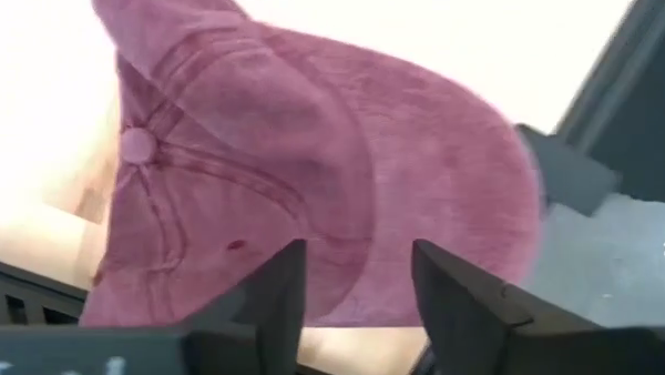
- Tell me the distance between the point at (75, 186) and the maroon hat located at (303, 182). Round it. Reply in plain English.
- My estimate is 12 cm.
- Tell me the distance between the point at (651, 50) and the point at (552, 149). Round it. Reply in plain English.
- My estimate is 7 cm.
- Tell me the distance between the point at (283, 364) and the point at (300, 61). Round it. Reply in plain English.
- My estimate is 12 cm.
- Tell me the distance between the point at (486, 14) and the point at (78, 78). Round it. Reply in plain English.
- My estimate is 20 cm.
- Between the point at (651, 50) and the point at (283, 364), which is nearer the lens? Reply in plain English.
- The point at (283, 364) is closer to the camera.
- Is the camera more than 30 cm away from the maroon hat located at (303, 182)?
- no
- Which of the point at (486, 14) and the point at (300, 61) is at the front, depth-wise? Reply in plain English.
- The nearer one is the point at (300, 61).
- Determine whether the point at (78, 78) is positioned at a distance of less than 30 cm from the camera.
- yes
